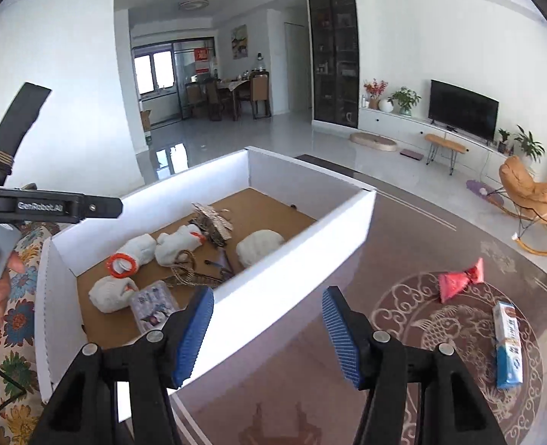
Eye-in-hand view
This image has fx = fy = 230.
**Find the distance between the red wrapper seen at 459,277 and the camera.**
It's about 10.0 in away.

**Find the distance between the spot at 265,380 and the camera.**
It's about 8.0 in away.

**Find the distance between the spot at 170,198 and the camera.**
It's about 16.6 in away.

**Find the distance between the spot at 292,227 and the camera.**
It's about 16.5 in away.

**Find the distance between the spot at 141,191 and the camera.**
It's about 14.7 in away.

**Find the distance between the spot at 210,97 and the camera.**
It's about 164.5 in away.

